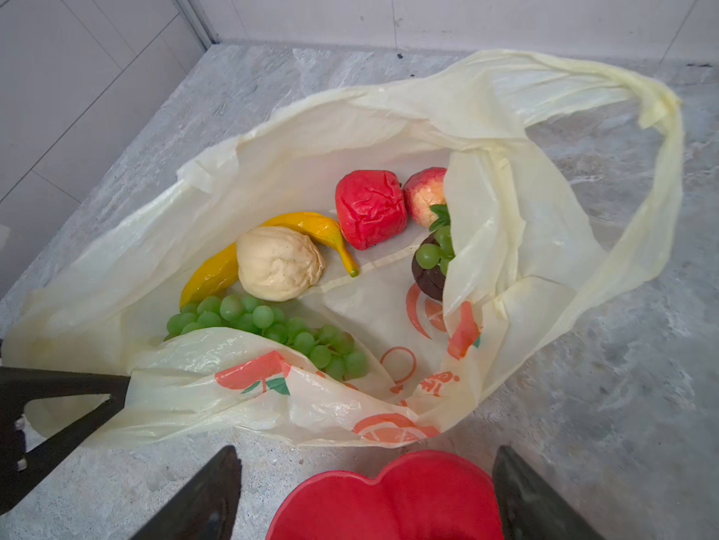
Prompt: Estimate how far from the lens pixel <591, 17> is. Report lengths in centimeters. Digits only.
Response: 35.2

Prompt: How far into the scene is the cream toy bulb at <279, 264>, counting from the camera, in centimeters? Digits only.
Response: 27.7

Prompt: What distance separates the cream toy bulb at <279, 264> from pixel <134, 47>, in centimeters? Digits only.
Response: 57.0

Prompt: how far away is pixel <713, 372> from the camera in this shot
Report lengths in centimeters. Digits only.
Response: 20.7

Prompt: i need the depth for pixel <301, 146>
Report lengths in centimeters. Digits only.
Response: 24.2

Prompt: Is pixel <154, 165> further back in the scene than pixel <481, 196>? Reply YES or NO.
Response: YES

